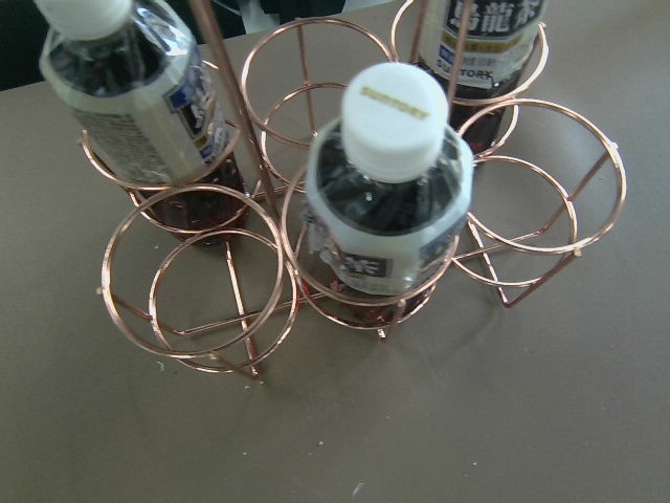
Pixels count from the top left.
> What distance separates the point at (150,167) from the camera? Answer in a sentence.
I'd say 24.6 centimeters.
> Compute the depth of the point at (307,433) in camera coordinates. Tell me briefly.
Estimated at 31.5 centimeters.
> What's the z-distance of the point at (505,82) from the camera? Answer in a sentence.
The point at (505,82) sits about 28.9 centimeters away.
> Quick one: depth of the point at (118,272)? Tell me briefly.
Depth: 35.5 centimeters.
> Estimate the camera's range to the point at (448,64). Tell me briefly.
Somewhere near 28.1 centimeters.
> For the point at (139,123) and the point at (420,104), which is farther from the camera? Answer in a sentence.
I'd go with the point at (139,123).
> how far between the point at (118,272) and the point at (139,123)
Answer in a sentence.
I get 17.3 centimeters.
